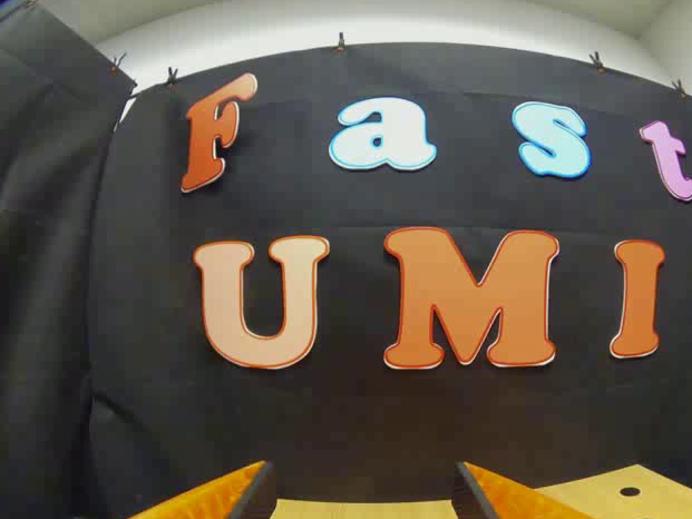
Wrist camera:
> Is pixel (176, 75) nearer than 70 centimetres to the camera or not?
no
